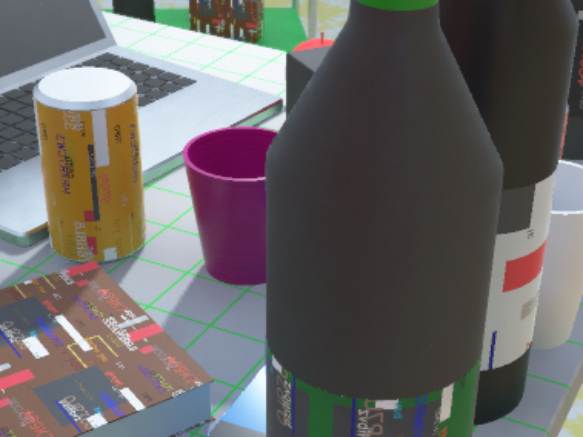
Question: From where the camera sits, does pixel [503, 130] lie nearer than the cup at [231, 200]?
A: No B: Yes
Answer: B

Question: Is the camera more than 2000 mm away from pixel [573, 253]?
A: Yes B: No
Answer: B

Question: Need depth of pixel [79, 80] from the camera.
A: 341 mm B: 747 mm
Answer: B

